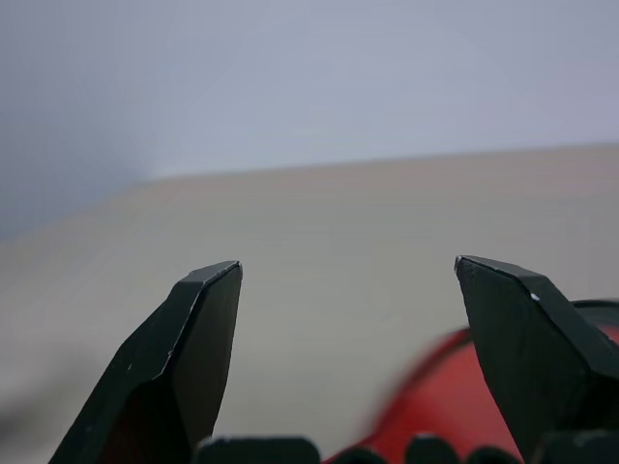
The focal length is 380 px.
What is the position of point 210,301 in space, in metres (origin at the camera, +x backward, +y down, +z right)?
(-0.076, 0.014, -0.019)

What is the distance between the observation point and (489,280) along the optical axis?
86 mm

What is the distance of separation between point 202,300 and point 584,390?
66mm

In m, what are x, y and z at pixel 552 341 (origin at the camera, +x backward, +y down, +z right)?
(-0.065, 0.019, 0.043)

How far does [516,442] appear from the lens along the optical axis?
0.07 m

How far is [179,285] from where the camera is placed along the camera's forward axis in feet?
0.25

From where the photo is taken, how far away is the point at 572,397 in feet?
0.20

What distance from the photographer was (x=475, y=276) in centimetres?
9.4

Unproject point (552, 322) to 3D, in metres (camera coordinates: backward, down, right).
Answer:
(-0.065, 0.016, 0.043)

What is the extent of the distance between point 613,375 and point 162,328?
72mm

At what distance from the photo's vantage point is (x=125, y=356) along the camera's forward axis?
0.203ft

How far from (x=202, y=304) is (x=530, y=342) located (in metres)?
0.06

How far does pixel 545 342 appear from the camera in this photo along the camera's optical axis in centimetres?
6.7

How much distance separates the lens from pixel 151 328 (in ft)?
0.22

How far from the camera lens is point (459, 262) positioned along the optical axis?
0.338 feet

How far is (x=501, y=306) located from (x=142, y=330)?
72 mm
